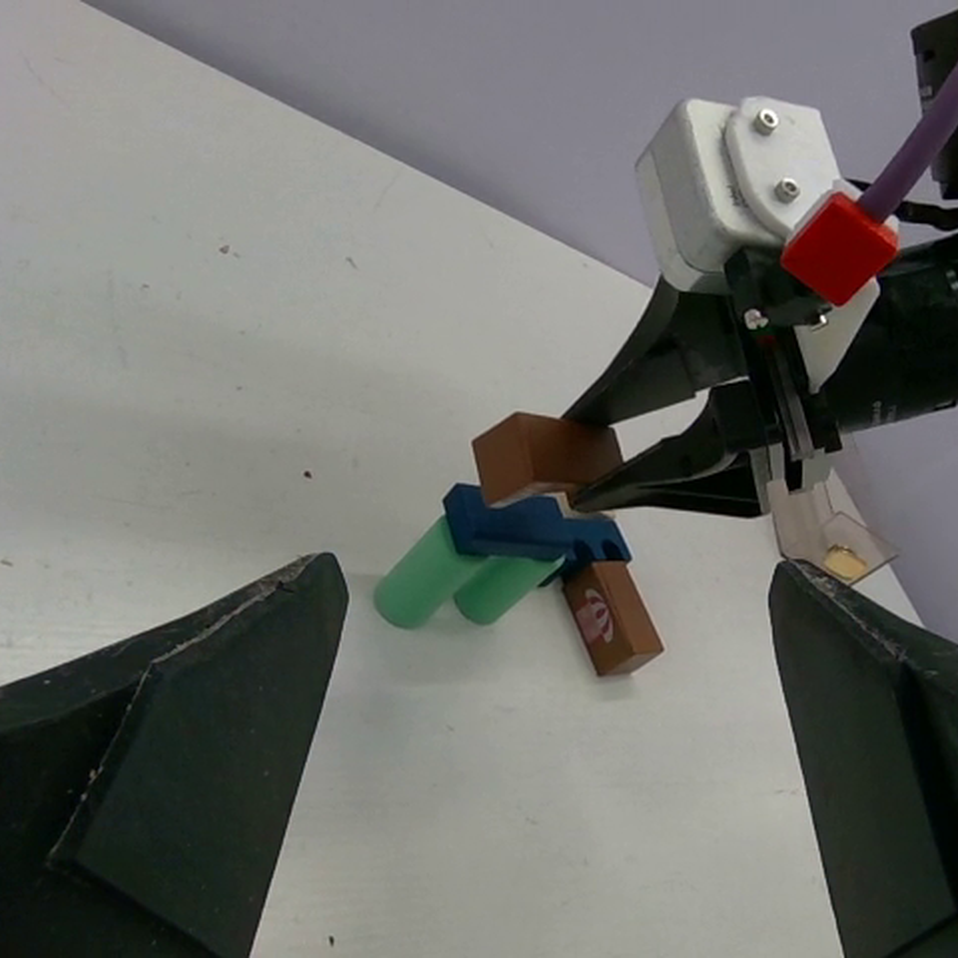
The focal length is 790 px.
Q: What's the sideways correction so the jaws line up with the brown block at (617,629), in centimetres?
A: 2.5 centimetres to the right.
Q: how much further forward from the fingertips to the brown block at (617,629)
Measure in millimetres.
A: Approximately 134 millimetres.
